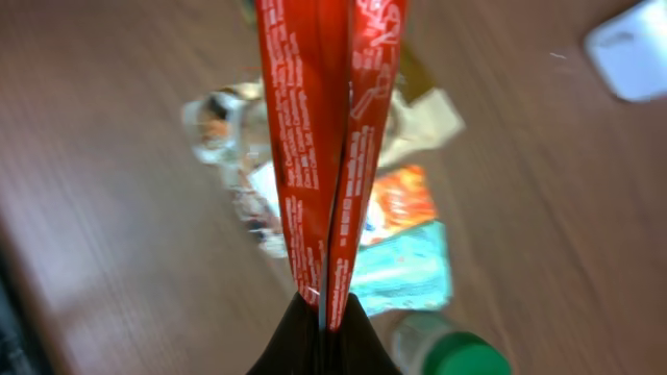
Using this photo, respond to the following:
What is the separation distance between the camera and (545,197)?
0.35 m

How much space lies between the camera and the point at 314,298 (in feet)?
0.26

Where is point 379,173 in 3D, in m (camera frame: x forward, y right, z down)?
(0.315, 0.046, -0.012)

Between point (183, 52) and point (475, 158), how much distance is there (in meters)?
0.29

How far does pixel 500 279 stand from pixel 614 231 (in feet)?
0.49

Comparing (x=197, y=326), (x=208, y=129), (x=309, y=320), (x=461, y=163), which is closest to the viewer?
(x=309, y=320)

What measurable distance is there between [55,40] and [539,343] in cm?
52.9

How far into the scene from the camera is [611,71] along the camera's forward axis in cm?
36.2

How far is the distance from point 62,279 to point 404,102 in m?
0.32

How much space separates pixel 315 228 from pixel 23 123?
31.2cm

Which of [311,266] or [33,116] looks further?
[33,116]

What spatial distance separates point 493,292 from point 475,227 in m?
0.07

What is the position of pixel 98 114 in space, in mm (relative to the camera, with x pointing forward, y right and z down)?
(277, -192, -60)

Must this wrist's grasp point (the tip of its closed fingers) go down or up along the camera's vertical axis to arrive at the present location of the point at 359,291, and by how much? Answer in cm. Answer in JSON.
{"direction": "down", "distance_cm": 5.4}

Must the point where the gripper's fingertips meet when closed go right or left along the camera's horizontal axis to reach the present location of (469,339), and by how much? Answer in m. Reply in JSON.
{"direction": "right", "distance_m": 0.105}

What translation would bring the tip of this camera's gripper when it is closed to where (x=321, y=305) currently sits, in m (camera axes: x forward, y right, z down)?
(-0.016, -0.002, -0.007)

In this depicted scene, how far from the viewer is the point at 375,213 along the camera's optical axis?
0.29 m

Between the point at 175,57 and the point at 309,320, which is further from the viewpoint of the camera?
the point at 175,57

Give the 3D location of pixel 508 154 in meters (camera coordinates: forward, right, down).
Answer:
(0.348, 0.184, -0.032)

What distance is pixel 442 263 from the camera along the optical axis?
30.1cm

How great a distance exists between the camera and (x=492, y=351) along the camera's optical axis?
9.62 inches

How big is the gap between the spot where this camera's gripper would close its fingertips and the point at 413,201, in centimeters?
21.7

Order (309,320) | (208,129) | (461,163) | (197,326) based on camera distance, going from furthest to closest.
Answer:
(461,163)
(197,326)
(208,129)
(309,320)

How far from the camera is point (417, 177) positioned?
300 mm

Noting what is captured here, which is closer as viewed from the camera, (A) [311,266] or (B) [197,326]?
(A) [311,266]

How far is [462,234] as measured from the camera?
1.099 feet

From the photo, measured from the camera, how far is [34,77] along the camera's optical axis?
0.27 meters
